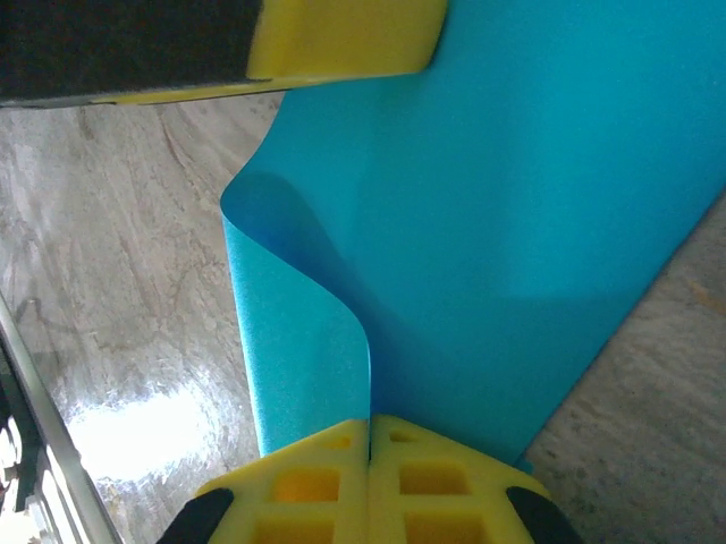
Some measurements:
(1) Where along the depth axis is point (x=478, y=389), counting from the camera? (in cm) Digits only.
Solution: 8.1
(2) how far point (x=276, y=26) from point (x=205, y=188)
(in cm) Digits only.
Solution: 9.4
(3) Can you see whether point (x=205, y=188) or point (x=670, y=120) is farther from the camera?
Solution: point (x=205, y=188)
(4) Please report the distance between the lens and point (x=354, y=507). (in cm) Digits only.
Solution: 5.9
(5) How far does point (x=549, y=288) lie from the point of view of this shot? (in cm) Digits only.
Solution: 7.3
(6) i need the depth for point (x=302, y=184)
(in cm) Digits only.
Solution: 11.3
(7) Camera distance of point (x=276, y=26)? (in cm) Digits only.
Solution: 6.0
